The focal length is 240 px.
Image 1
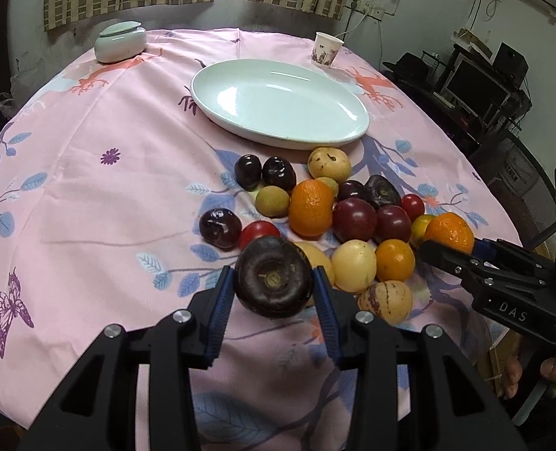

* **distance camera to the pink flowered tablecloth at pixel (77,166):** 18.8 cm
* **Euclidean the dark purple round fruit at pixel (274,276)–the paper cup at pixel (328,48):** 56.2 cm
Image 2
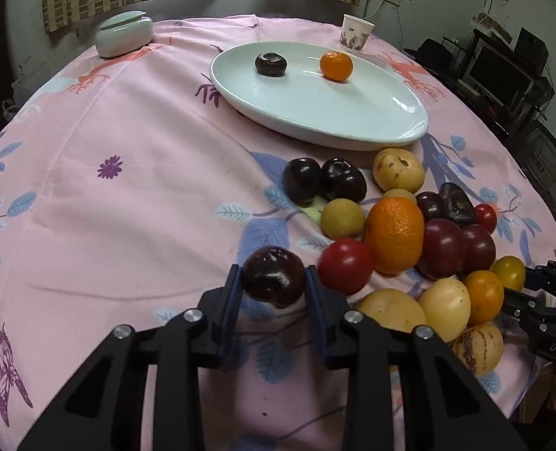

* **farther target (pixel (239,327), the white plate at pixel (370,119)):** The white plate at pixel (370,119)
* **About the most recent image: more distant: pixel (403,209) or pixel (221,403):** Pixel (403,209)
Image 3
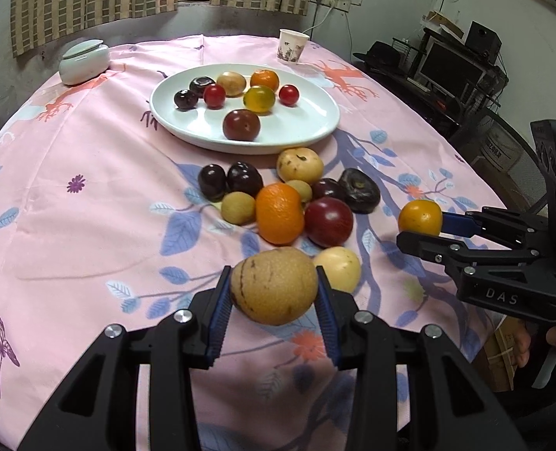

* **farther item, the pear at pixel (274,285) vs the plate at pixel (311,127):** The plate
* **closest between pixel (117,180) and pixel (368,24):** Pixel (117,180)
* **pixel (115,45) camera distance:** 70.0 cm
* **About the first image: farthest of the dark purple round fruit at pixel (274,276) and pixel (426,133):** Pixel (426,133)
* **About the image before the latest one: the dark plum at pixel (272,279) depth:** 11.1 cm
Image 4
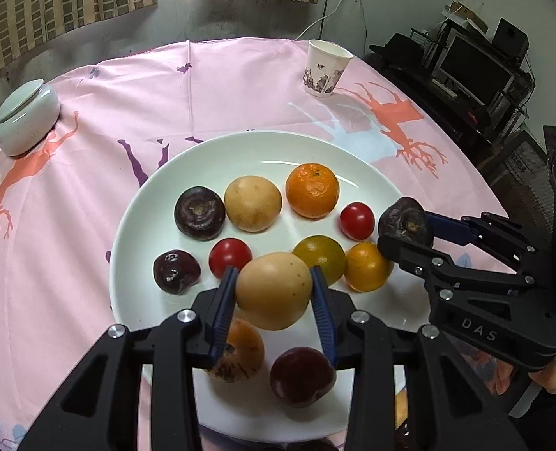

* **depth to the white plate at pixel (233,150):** 21.3 cm
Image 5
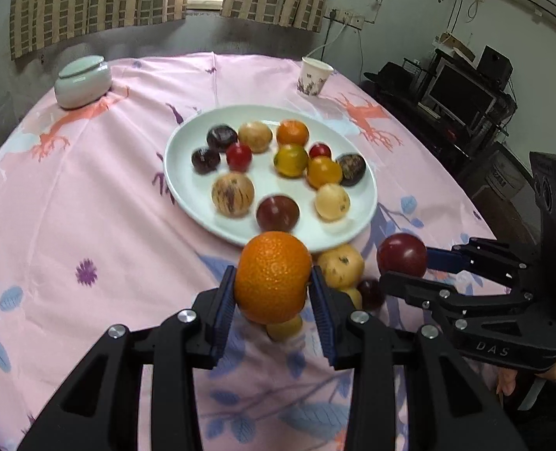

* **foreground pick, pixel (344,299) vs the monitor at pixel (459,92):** Pixel (344,299)
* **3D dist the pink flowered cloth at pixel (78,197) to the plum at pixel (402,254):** 32.6 cm
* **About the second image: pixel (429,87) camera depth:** 34.3 cm
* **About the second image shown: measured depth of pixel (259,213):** 15.3 cm
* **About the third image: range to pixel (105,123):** 24.5 cm
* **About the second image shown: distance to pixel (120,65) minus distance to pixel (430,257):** 15.1 cm
